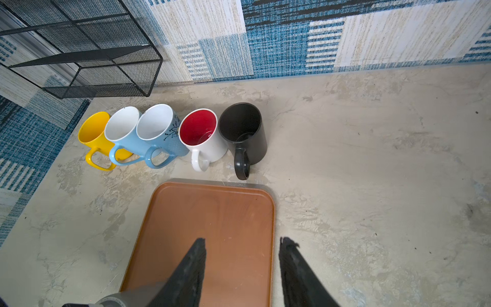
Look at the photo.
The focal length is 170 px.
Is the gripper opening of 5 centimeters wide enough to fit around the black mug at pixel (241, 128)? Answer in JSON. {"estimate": false}
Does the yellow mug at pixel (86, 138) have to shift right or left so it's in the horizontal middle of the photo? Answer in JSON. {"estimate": "right"}
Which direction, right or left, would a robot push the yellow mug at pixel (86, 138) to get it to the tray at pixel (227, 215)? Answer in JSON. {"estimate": "right"}
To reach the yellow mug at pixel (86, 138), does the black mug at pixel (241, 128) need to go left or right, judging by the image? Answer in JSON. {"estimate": "left"}
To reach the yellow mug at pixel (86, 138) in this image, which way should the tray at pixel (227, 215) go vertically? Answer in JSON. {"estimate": "up"}
